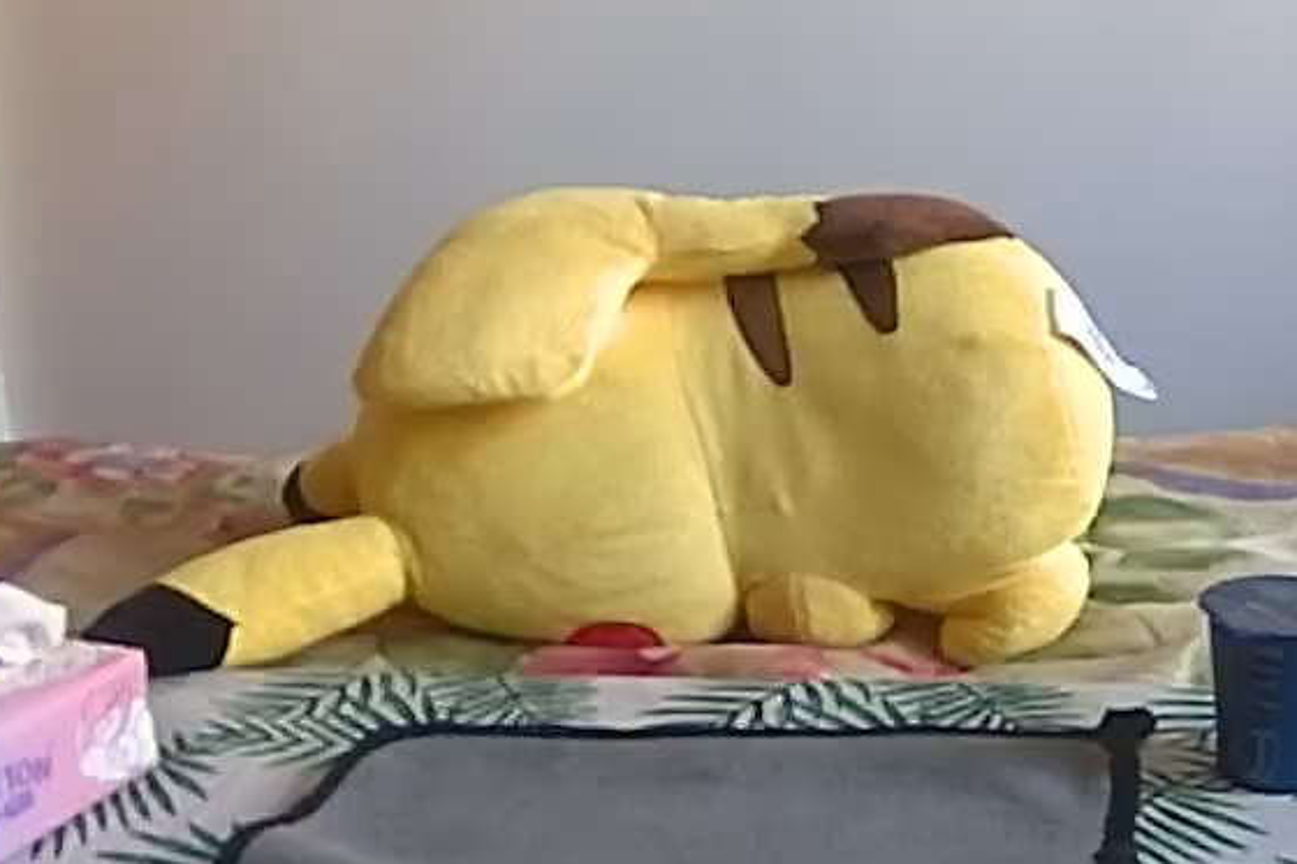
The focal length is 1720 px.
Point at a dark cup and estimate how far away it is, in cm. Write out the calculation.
Location: (1291, 686)
Opposite edges: (1291, 575), (1291, 795)
Apparent size = 795 − 575 = 220 px
Actual size ≈ 7.9 cm
Distance from the camera = focal length × actual size ÷ apparent size = 1720 × 7.9 ÷ 220 = 61.8 cm
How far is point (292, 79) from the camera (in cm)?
176.2
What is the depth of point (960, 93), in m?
1.69
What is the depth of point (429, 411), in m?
0.78
